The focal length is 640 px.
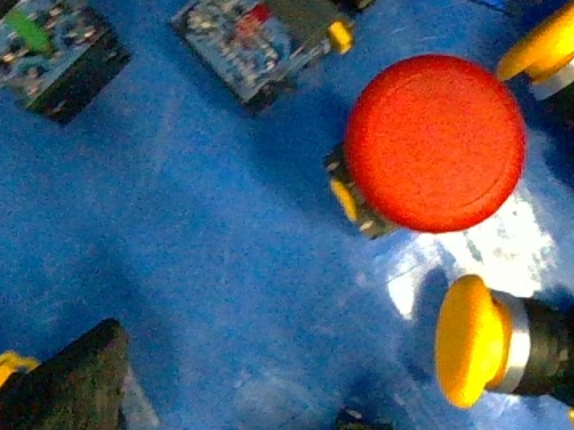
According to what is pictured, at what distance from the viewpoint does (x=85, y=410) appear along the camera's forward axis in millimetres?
87

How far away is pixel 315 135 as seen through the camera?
0.204m

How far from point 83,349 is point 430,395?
0.134 meters

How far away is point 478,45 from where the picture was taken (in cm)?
20.2

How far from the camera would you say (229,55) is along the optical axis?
179 millimetres

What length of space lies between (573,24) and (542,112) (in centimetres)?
3.9

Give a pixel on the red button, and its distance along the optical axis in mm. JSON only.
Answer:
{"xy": [435, 143], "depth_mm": 129}

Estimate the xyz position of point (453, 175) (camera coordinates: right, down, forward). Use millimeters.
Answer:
(34, -8, 128)

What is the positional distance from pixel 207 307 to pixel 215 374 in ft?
0.069

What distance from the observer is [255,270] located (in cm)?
20.3

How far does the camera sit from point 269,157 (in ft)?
0.673

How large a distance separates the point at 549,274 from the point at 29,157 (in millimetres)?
170

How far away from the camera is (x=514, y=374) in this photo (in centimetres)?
17.1

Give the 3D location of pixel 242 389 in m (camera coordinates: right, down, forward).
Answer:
(-0.014, 0.054, 0.201)

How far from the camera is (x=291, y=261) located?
0.665 ft
